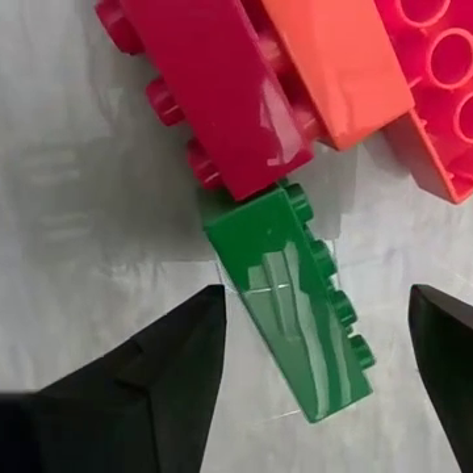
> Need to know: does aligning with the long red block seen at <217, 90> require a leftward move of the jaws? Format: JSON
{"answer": true}
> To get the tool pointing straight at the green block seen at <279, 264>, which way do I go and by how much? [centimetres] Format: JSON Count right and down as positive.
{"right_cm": -0.9, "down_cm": -1.5}
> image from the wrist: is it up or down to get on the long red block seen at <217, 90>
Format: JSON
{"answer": "up"}
